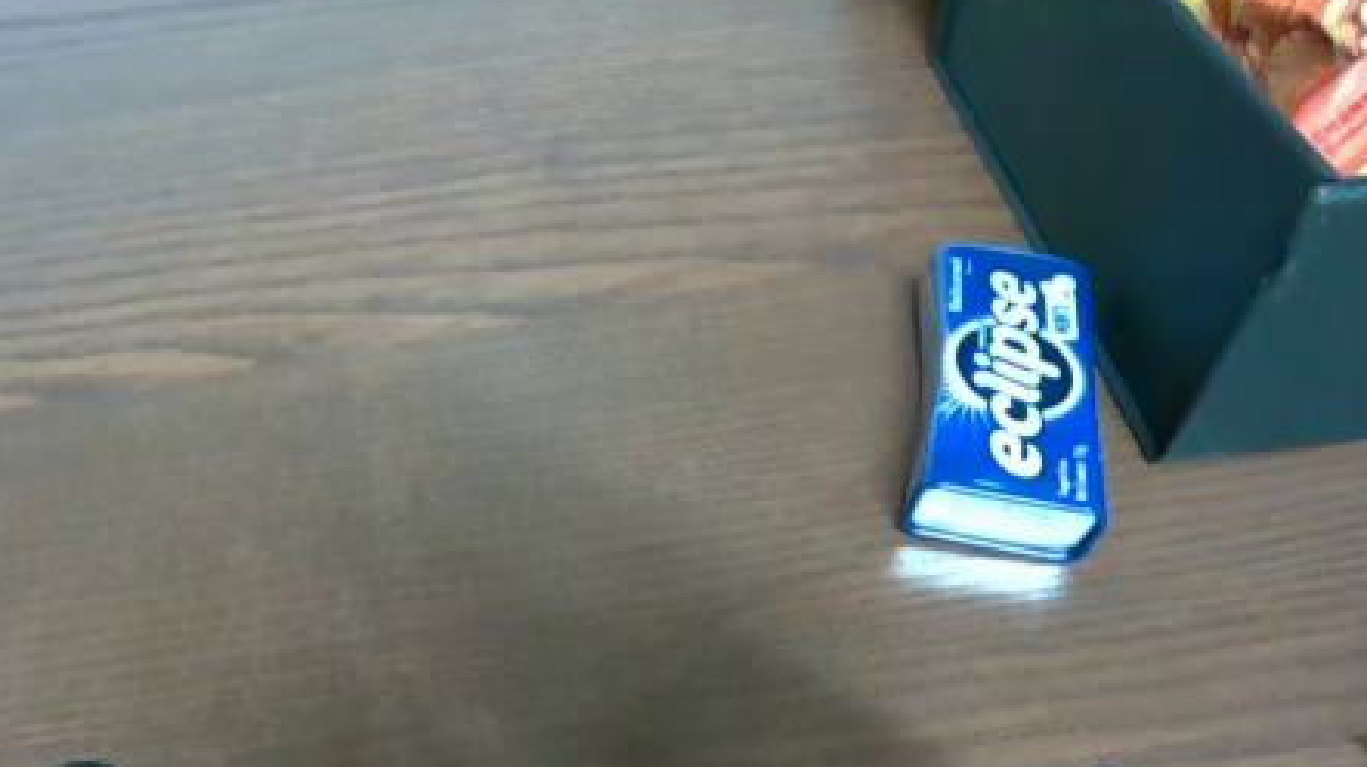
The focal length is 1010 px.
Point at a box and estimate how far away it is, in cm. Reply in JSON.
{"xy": [1331, 307], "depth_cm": 19.7}
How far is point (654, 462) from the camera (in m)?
0.248
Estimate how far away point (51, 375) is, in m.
0.283
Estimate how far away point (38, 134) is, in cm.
36.1
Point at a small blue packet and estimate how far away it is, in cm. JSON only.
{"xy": [1006, 484], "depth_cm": 21.0}
